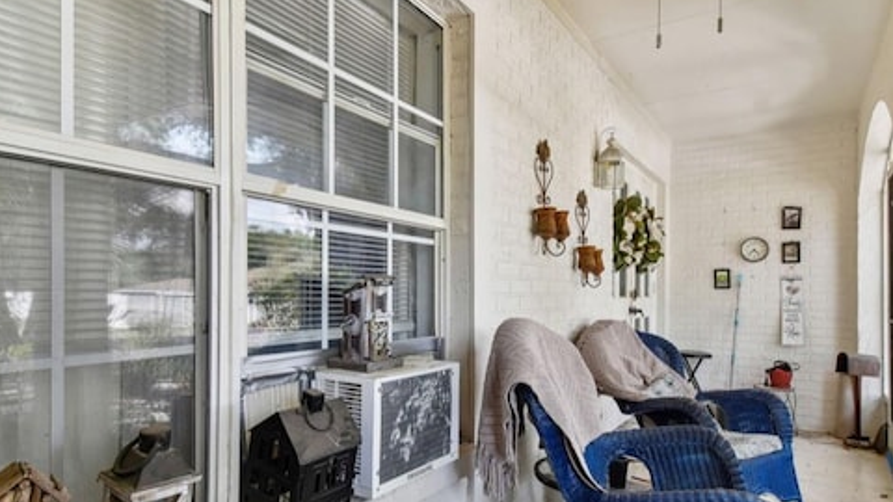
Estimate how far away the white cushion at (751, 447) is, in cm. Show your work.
Edges: (725, 439), (782, 443)
Physical size ≈ 26.6 cm
Size in pixels = √((782 − 725)² + (443 − 439)²) = 57 px
Focal length ≈ 530 px
Depth = focal length × physical size / size in pixels = 530 × 26.6 / 57 = 247.3 cm
